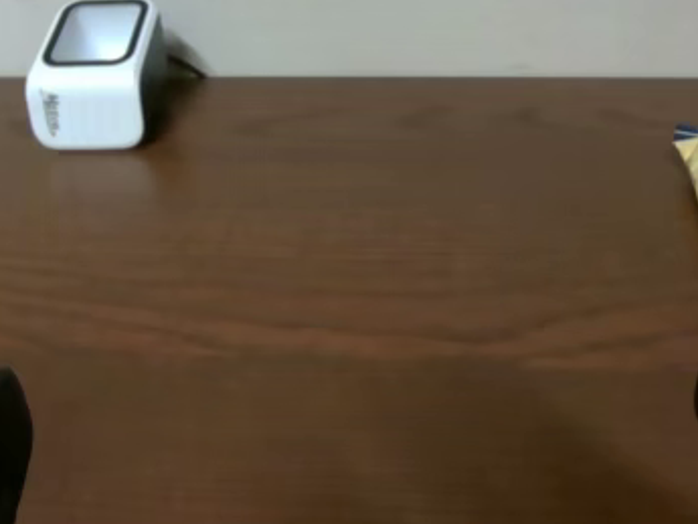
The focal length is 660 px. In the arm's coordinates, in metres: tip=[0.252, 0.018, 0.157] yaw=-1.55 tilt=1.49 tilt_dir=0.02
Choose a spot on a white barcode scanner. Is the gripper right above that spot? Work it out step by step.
White barcode scanner: at (98, 73)
Spot straight below the gripper: below the picture
Offset right in the picture ≈ -0.187 m
Offset up in the picture ≈ 0.394 m
Picture right, in the arm's axes = (cos(yaw), sin(yaw)) = (cos(-1.55), sin(-1.55)) = (0.021, -1.000)
Picture up, in the arm's axes = (-sin(yaw), cos(yaw)) = (1.000, 0.021)
Move = offset right · picture right + offset up · picture up = -0.187 · (0.021, -1.000) + 0.394 · (1.000, 0.021) = (0.390, 0.195) m
Goal = tip + move = (0.252, 0.018) + (0.390, 0.195) = (0.642, 0.213) m
Distance to move = √(0.390² + 0.195²) = 0.436 m
Lined up (within 0.02 m)? 0.436 ≥ 0.02, so no
